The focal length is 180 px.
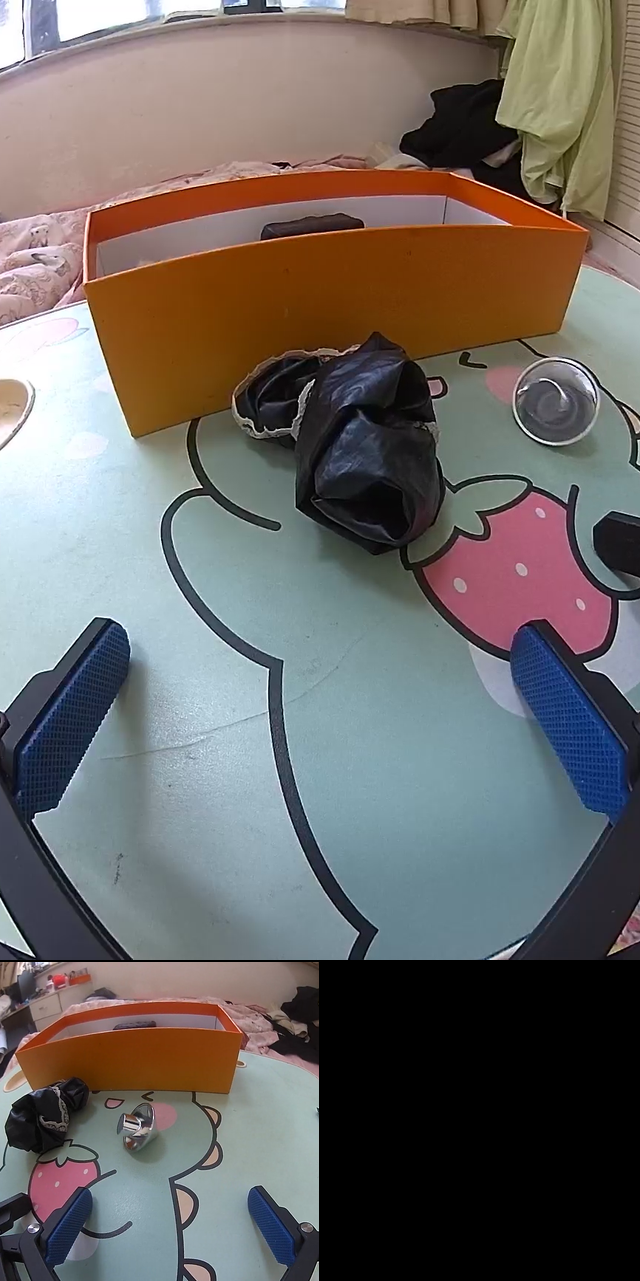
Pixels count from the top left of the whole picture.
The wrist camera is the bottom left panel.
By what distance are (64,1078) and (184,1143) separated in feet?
0.488

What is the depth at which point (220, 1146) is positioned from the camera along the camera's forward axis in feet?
0.448

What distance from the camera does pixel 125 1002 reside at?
81.8 cm

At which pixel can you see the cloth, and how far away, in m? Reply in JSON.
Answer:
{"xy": [37, 1122], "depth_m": 0.125}

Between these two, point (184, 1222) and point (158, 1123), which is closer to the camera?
point (184, 1222)

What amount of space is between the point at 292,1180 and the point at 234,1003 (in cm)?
136.4

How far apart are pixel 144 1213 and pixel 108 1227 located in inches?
0.99

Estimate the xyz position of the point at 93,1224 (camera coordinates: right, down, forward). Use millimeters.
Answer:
(-43, 65, 99)

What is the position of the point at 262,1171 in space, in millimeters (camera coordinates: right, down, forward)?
(76, 36, 118)

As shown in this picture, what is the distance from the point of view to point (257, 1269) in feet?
0.232

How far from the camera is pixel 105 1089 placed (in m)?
0.193

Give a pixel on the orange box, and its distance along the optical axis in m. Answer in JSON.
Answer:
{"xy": [134, 1061], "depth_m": 0.162}

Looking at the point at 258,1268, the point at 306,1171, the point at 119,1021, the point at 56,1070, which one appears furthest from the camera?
the point at 119,1021

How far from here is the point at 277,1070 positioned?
0.217 metres

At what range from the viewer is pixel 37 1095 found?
0.119m

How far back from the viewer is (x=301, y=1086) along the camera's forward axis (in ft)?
0.631

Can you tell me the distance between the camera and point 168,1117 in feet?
0.529

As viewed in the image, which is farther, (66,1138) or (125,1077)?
(125,1077)

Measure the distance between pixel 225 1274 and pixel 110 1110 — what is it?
6.35 inches
